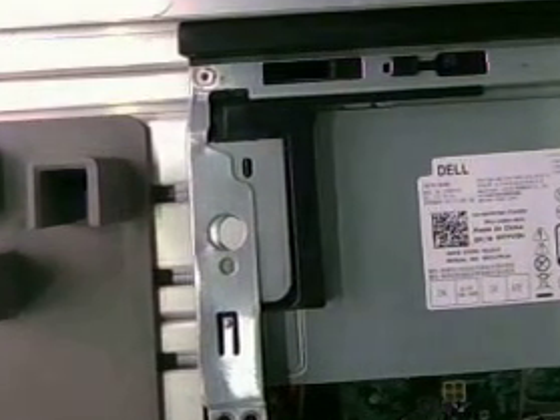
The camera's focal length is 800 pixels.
Prompt: Work out how far the point at [500, 400] is from the camera's viewpoint.
[a] 0.360 m [b] 0.185 m
Response: a

Prompt: How far away from the viewer does the labelled power-supply box at [524, 240] sit?
[a] 0.148 m [b] 0.218 m
Response: b

Prompt: Give me the range from the camera to the point at [388, 133].
[a] 0.349 m [b] 0.220 m
Response: b

Prompt: Say the depth of the point at [187, 352].
[a] 0.397 m [b] 0.785 m [c] 0.200 m [d] 0.101 m
Response: a

Prompt: Measure the point at [187, 352] to the point at [388, 133], straight line.
[a] 0.125 m [b] 0.211 m [c] 0.354 m [d] 0.595 m
Response: b

Prompt: For the log: distance between the labelled power-supply box at [524, 240] and the point at [500, 400]?
[a] 0.166 m [b] 0.351 m [c] 0.037 m [d] 0.078 m
Response: a

Prompt: Camera distance of the point at [19, 181]?
[a] 0.395 m [b] 0.130 m [c] 0.226 m
Response: a

Prompt: Less than 0.7 m from the camera: is that where the point at [31, 49] is?
[a] Yes [b] No
Response: a

